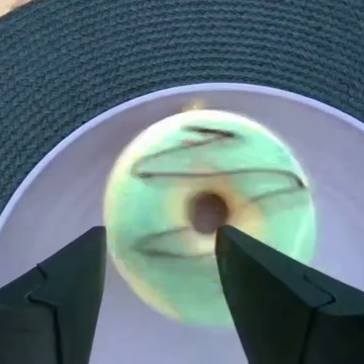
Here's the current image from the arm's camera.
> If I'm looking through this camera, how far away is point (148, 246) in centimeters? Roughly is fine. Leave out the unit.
11
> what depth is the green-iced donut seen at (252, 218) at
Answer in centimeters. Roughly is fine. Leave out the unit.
11
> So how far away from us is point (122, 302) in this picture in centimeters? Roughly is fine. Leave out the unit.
13
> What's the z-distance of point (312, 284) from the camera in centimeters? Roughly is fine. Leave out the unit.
7
